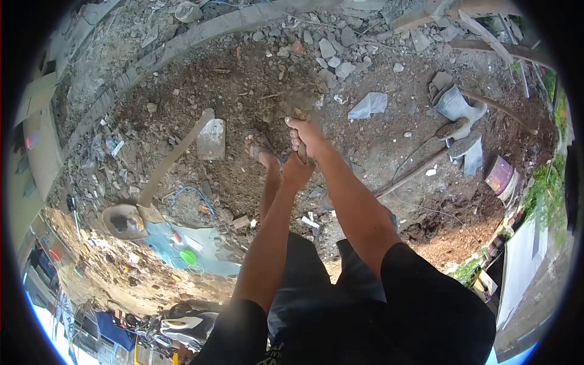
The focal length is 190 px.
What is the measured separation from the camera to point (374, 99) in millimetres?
794

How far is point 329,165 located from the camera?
0.42 m

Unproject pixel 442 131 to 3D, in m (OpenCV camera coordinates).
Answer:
(0.865, -0.327, 0.805)

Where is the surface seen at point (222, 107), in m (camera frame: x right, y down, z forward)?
(-0.357, -0.394, 0.816)

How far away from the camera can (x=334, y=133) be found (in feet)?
2.98

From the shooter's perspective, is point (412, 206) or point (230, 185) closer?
point (230, 185)

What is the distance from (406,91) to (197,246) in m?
1.73

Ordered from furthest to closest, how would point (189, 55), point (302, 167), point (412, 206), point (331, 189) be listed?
1. point (412, 206)
2. point (189, 55)
3. point (302, 167)
4. point (331, 189)

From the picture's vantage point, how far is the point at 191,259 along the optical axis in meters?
1.28

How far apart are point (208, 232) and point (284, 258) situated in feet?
3.21

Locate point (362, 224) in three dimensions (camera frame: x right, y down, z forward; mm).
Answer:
(130, 71, 336)

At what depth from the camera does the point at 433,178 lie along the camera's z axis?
3.312ft

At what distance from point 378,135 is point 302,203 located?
58.1 centimetres

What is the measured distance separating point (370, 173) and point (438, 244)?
1201 millimetres

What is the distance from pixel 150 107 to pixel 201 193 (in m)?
0.60

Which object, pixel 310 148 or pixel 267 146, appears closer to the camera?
pixel 310 148

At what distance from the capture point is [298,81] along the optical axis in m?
0.74

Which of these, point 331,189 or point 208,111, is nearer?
point 331,189

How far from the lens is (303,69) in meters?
0.75

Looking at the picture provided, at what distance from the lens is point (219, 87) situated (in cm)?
77.8

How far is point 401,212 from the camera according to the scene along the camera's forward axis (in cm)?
118.7

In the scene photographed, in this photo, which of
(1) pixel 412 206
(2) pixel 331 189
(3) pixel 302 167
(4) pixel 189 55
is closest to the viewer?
(2) pixel 331 189

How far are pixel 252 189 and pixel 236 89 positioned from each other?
55.2 cm
